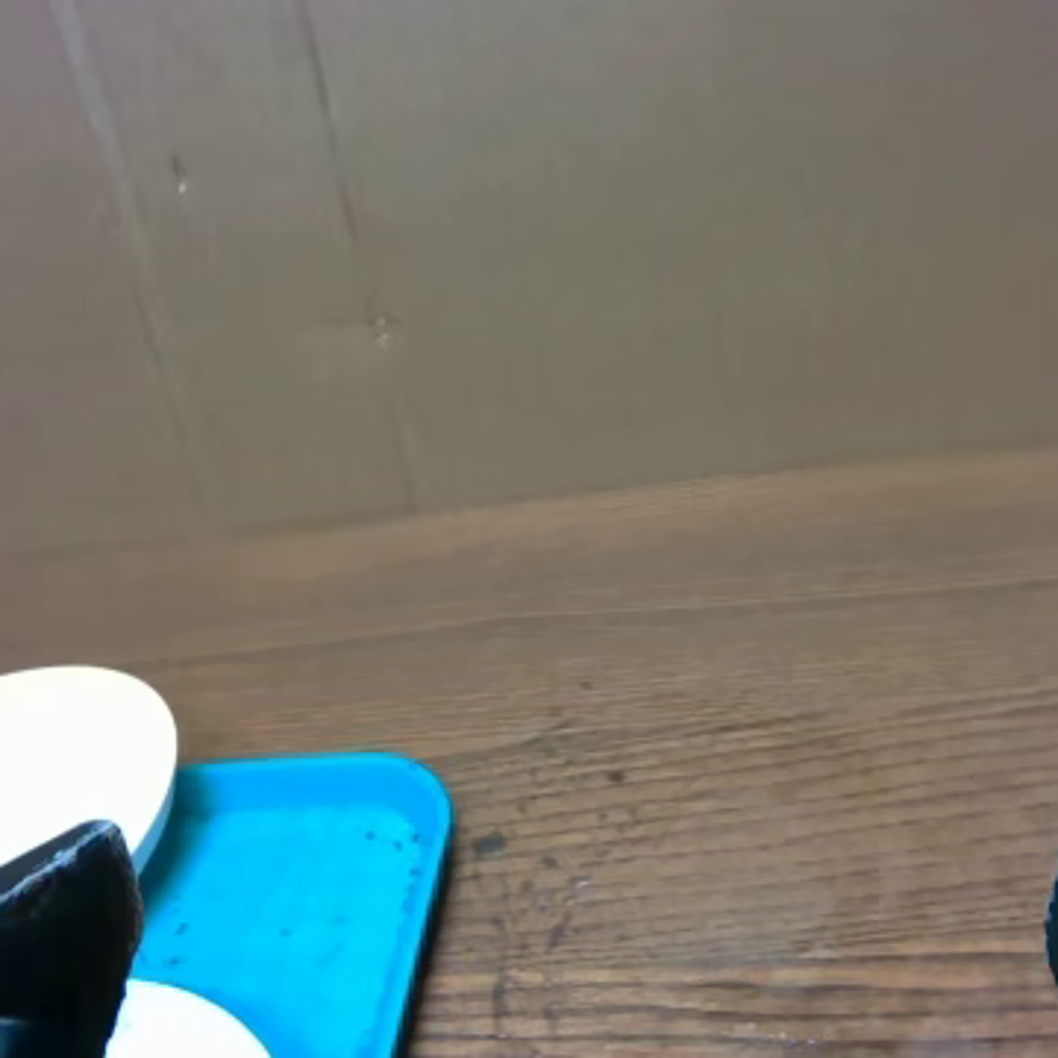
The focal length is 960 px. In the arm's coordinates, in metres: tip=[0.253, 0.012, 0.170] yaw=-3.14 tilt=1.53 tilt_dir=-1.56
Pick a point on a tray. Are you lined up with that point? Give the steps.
Tray: at (298, 862)
Where the gripper would land if lowered vertically: below the image
Gap right in the image ≈ -0.138 m
Gap up in the image ≈ 0.192 m
Image right, in the arm's axes = (cos(yaw), sin(yaw)) = (cos(-3.14), sin(-3.14)) = (-1.000, -0.002)
Image up, in the arm's axes = (-sin(yaw), cos(yaw)) = (0.002, -1.000)
Move = gap right × image right + gap up × image up = -0.138 × (-1.000, -0.002) + 0.192 × (0.002, -1.000) = (0.138, -0.192) m
New position = tip + move = (0.253, 0.012) + (0.138, -0.192) = (0.391, -0.180) m
Distance to move = √(0.138² + (-0.192)²) = 0.236 m
Lined up (within 0.02 m)? 0.236 ≥ 0.02, so no
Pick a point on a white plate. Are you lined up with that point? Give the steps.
White plate: at (30, 753)
Where the gripper would land if lowered vertically: below the image
Gap right in the image ≈ -0.275 m
Gap up in the image ≈ 0.255 m
Image right, in the arm's axes = (cos(yaw), sin(yaw)) = (cos(-3.14), sin(-3.14)) = (-1.000, -0.002)
Image up, in the arm's axes = (-sin(yaw), cos(yaw)) = (0.002, -1.000)
Move = gap right × image right + gap up × image up = -0.275 × (-1.000, -0.002) + 0.255 × (0.002, -1.000) = (0.276, -0.254) m
New position = tip + move = (0.253, 0.012) + (0.276, -0.254) = (0.529, -0.242) m
Distance to move = √(0.276² + (-0.254)²) = 0.375 m
Lined up (within 0.02 m)? 0.375 ≥ 0.02, so no
